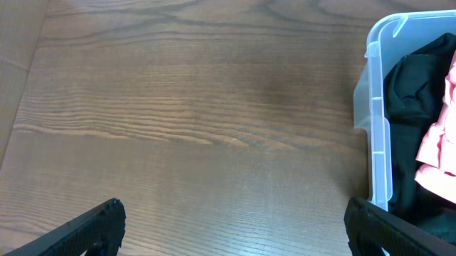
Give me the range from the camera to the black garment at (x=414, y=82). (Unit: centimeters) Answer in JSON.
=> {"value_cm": 25.0}
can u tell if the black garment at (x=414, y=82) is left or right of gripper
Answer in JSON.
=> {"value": "right"}
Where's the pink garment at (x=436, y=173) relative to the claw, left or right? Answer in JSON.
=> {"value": "right"}
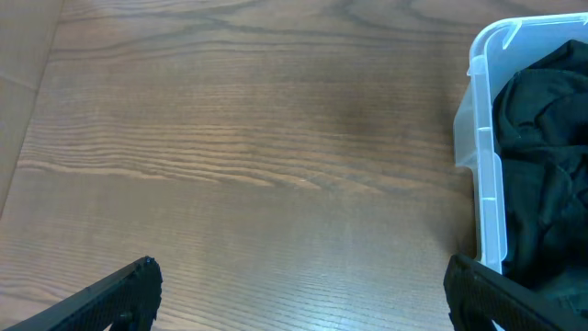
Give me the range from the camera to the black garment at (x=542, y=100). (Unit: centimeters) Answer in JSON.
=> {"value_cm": 25.2}
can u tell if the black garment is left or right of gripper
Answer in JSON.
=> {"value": "right"}
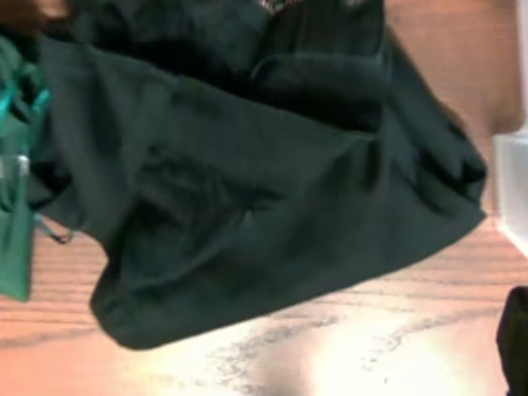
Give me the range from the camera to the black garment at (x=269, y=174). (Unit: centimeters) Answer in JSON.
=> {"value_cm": 25.6}
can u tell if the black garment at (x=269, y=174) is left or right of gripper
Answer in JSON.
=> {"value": "right"}
